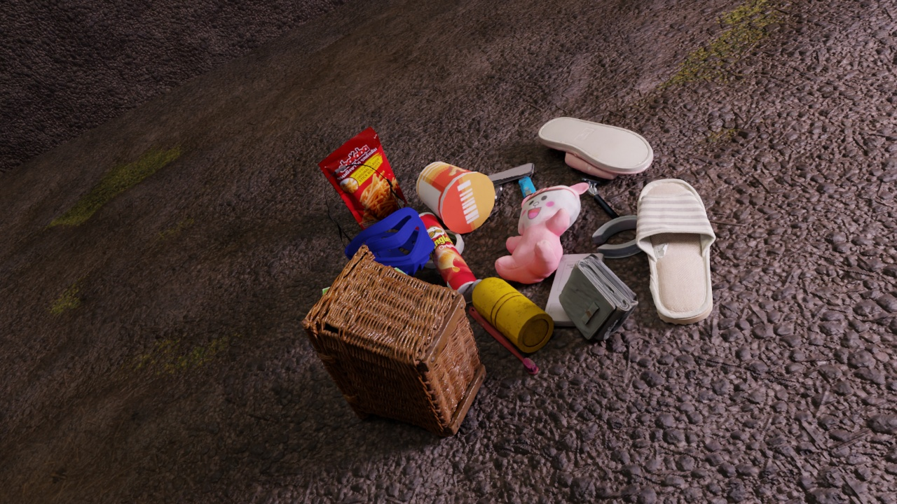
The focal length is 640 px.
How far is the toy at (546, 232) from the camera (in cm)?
112.9
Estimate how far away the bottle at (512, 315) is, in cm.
103.9
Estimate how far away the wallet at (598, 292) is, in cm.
92.3
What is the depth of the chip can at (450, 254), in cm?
118.3
